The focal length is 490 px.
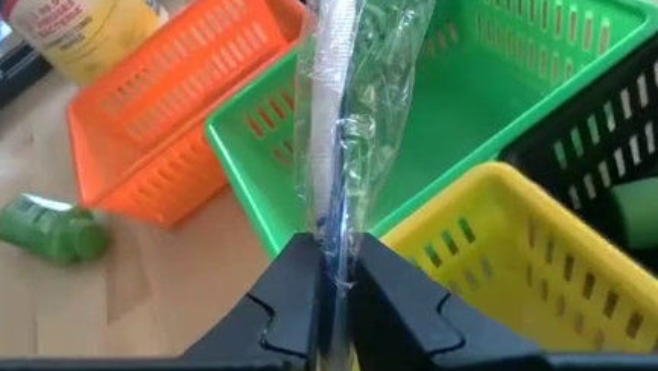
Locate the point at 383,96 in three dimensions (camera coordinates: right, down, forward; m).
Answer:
(0.012, -0.020, 0.113)

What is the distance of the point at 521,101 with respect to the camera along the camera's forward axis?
231 mm

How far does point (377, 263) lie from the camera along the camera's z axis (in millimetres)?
88

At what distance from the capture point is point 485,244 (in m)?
0.172

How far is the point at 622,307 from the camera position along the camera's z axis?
0.433 feet

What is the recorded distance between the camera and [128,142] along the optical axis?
329 millimetres

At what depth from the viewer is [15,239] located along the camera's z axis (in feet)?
1.041

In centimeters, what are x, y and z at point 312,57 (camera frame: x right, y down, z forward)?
(-0.4, -3.0, 11.4)

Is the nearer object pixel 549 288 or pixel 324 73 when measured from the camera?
pixel 324 73

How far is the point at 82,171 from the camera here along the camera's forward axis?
0.849 feet

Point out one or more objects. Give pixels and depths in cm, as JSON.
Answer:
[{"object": "wrapped stick", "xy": [338, 60], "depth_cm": 11.2}]

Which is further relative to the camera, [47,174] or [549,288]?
[47,174]

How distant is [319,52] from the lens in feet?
0.371

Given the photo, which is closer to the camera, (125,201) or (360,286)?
(360,286)

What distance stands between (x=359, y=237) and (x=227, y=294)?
161 mm

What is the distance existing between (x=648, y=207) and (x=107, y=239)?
0.280m

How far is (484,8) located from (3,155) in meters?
0.430
